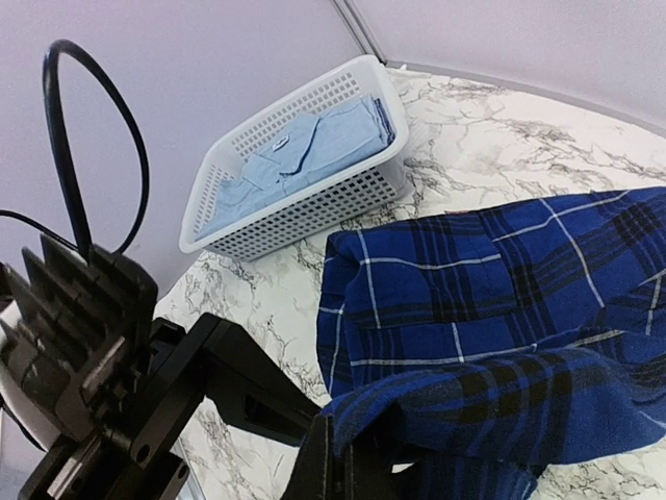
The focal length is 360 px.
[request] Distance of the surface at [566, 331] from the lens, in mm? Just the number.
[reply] 221
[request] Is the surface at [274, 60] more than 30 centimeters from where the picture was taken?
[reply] Yes.
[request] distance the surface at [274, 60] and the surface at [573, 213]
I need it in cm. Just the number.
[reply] 57.4
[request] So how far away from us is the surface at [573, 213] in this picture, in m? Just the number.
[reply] 0.265
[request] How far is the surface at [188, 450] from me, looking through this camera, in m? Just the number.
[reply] 0.410
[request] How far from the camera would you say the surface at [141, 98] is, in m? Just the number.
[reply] 0.515
